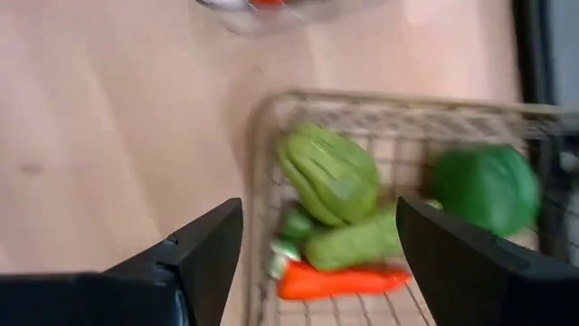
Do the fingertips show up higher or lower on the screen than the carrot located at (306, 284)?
In the photo, the fingertips appear higher than the carrot located at (306, 284).
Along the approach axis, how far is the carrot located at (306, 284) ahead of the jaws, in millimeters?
Roughly 118 mm.
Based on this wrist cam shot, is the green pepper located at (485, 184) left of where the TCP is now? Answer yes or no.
No
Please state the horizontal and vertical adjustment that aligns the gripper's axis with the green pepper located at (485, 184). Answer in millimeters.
Shift 150 mm right and 45 mm down.
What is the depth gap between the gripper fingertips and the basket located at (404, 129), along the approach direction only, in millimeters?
About 186 mm, forward only.
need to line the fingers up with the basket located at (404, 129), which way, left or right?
My answer: right.
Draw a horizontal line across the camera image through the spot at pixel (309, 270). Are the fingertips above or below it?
The fingertips appear above the spot at pixel (309, 270) in the camera image.
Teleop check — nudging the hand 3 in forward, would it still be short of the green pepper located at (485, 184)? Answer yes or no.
Yes
